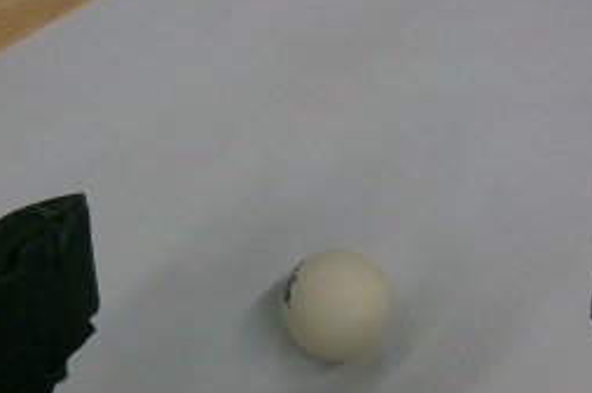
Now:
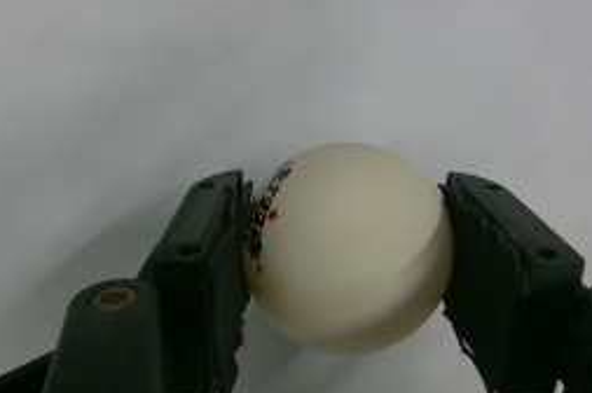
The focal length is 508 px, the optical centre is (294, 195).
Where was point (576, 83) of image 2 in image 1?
[477, 209]
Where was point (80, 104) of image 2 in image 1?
[160, 241]
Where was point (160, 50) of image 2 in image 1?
[208, 207]
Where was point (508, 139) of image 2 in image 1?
[434, 247]
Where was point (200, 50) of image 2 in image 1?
[232, 206]
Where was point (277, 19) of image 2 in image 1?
[280, 185]
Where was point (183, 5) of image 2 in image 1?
[223, 181]
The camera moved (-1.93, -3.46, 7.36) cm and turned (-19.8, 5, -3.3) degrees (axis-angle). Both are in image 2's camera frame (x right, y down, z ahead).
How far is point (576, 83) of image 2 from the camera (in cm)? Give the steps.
Same point in image 1: (477, 209)
Lens distortion: small
Corrected for the turn = (477, 209) rotated by (19.8, -5, 3.3) degrees = (439, 40)
Shift in x = 439 - 576 = -137 px
Pixels from centre = 439 - 294 = 145 px
Depth = (focal length * move right - pixels from centre * move ahead) / shift = (508 * (-1.93) - 145 * 7.36) / (-137) = (-980.44 - 1067.2) / (-137) = -2047.64 / (-137) = 14.9 cm
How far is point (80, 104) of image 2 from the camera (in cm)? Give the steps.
Same point in image 1: (160, 241)
Lens distortion: small
Corrected for the turn = (160, 241) rotated by (19.8, -5, 3.3) degrees = (108, 51)
Shift in y = 51 - 104 = -53 px
Pixels from centre = 51 - 195 = -144 px
Depth = (focal length * move down - pixels from centre * move ahead) / shift = (508 * (-3.46) - (-144) * 7.36) / (-53) = (-1757.68 - (-1059.84)) / (-53) = -697.84 / (-53) = 13.2 cm
